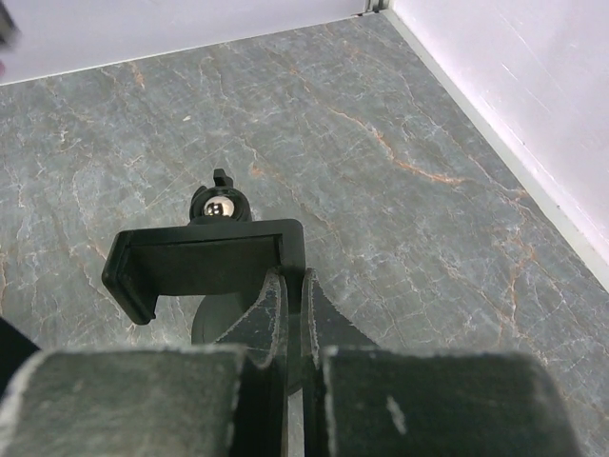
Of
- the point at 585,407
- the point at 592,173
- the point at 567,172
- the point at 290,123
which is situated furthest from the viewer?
the point at 290,123

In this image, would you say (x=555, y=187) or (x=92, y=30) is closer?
(x=555, y=187)

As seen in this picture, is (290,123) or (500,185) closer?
(500,185)

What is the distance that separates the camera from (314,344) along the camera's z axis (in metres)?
0.08

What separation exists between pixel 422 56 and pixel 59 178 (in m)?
0.49

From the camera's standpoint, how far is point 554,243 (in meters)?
0.35

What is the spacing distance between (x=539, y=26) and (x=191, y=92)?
0.40m

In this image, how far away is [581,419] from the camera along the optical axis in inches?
10.76

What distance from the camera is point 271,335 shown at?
0.09 meters

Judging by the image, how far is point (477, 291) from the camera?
0.33 meters

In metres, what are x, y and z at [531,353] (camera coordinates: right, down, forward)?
(0.186, 0.101, 0.299)

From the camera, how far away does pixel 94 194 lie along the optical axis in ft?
1.30

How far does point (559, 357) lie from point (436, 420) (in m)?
0.34

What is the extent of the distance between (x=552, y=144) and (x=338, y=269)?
10.34 inches

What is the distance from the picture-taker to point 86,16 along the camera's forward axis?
0.53 meters

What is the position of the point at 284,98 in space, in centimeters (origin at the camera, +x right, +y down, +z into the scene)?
(-2.4, -16.6, 47.4)

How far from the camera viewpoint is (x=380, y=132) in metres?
0.44

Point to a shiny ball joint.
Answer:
(221, 204)
